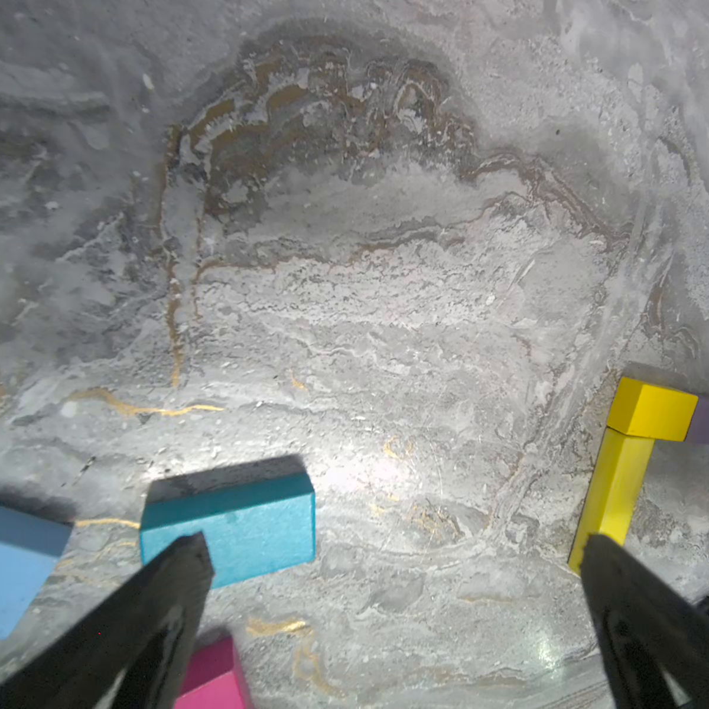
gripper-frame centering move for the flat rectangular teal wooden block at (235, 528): Left 6 cm and down 4 cm.
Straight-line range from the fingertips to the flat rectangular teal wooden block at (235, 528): 8 cm.
